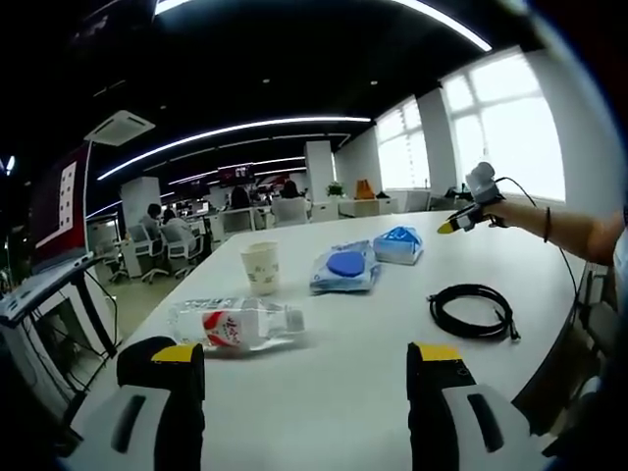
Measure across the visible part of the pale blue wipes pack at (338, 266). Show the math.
Actual size ≈ 13.4 cm
Opposite edges: (313, 268), (379, 265)
Apparent size = √((379 − 313)² + (268 − 265)²) = 66 px
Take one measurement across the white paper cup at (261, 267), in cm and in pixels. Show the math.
Actual size ≈ 5.7 cm
Opposite edges: (245, 269), (277, 267)
Apparent size = √((277 − 245)² + (269 − 267)²) = 32 px
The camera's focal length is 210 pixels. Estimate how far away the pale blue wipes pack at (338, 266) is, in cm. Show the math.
Depth = focal length × actual size / apparent size = 210 × 13.4 / 66 = 42.6 cm
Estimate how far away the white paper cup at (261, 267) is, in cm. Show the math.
Depth = focal length × actual size / apparent size = 210 × 5.7 / 32 = 37.4 cm
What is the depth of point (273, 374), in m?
0.184
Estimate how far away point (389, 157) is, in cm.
396.2
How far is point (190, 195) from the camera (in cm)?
448.2
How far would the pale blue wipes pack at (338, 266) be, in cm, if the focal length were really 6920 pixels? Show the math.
Depth = focal length × actual size / apparent size = 6920 × 13.4 / 66 = 1405.0 cm
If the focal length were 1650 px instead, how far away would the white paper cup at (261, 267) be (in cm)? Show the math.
Depth = focal length × actual size / apparent size = 1650 × 5.7 / 32 = 293.9 cm
